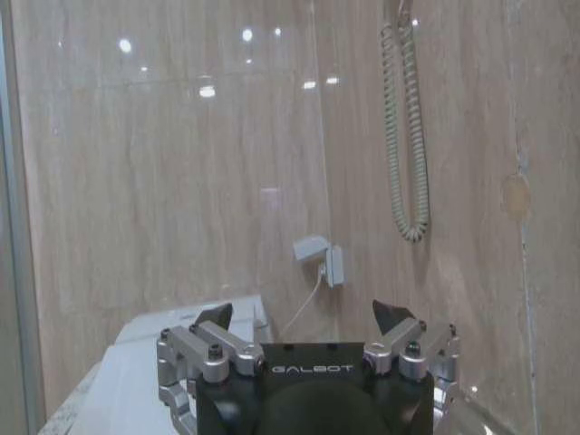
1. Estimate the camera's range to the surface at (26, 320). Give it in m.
0.984 m.
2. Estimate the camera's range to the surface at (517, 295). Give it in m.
0.309 m.
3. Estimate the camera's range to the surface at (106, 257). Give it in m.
1.026 m.
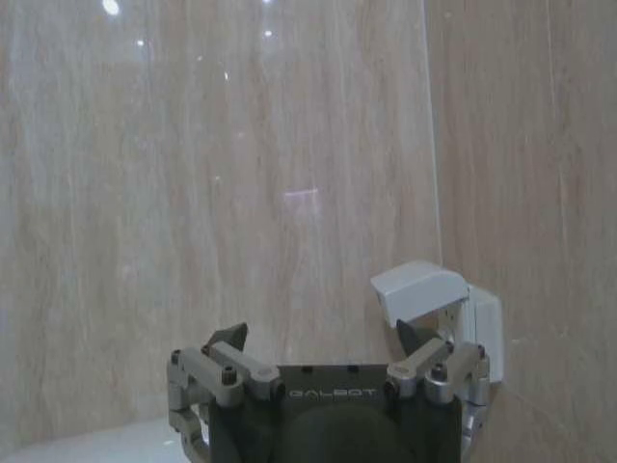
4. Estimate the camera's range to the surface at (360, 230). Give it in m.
0.525 m.
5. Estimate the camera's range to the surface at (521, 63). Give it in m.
0.382 m.
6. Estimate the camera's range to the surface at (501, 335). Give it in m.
0.391 m.
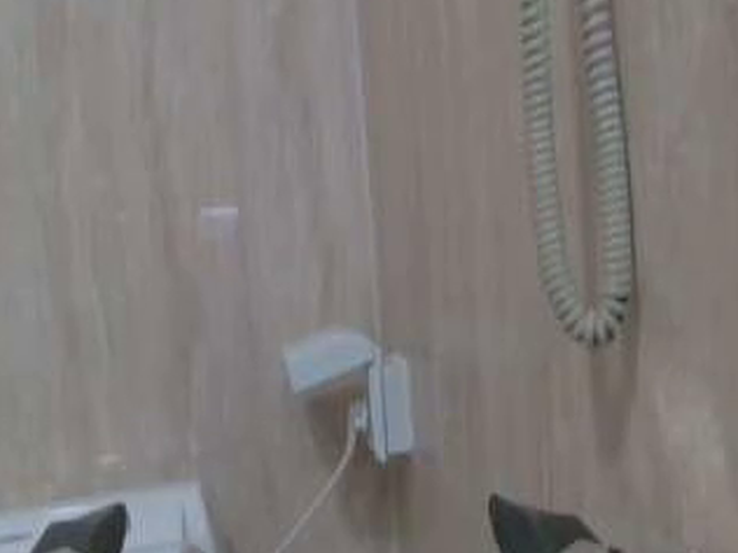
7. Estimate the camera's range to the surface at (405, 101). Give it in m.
0.991 m.
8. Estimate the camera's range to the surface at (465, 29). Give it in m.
0.751 m.
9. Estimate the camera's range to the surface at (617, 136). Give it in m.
0.440 m.
